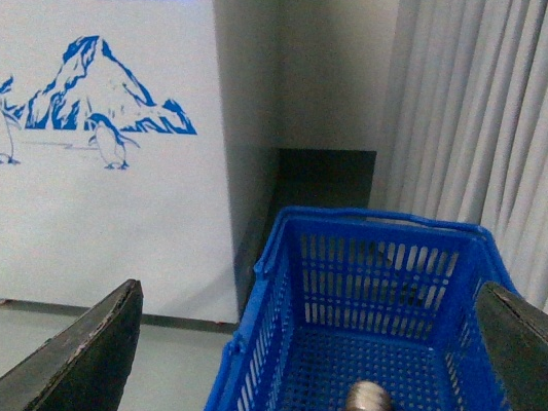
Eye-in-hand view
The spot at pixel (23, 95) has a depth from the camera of 52 cm.
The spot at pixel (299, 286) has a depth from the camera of 66 cm.
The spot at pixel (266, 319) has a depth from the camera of 51 cm.
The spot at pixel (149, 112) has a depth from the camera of 51 cm.
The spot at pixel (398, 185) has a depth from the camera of 103 cm.
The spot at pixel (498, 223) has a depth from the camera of 60 cm.
